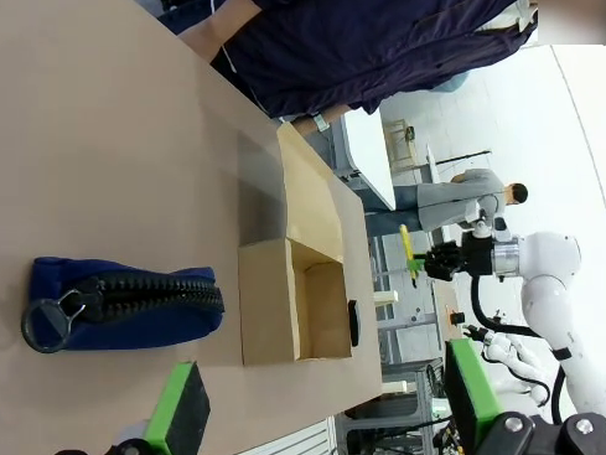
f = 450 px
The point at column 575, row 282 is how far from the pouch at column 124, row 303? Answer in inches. ~171.1 inches.
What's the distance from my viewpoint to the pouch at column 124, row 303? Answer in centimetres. ~34.2 centimetres.
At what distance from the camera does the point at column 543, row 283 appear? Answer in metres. ~0.800 metres.
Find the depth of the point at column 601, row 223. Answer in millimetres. ~3673 millimetres.
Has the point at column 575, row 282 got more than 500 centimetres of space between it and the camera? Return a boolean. False
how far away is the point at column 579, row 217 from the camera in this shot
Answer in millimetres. ~3812 millimetres.
